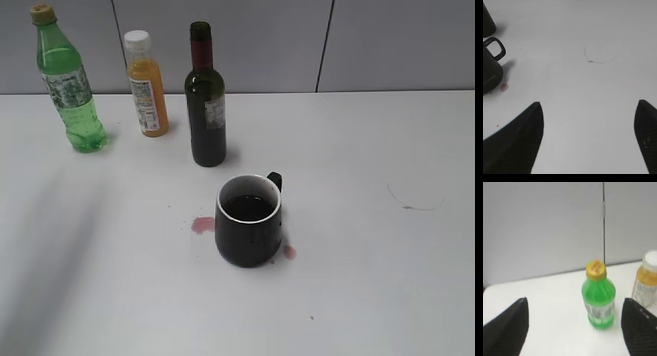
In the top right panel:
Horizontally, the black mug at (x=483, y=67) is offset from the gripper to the left.
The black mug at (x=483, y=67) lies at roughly 35 centimeters from the camera.
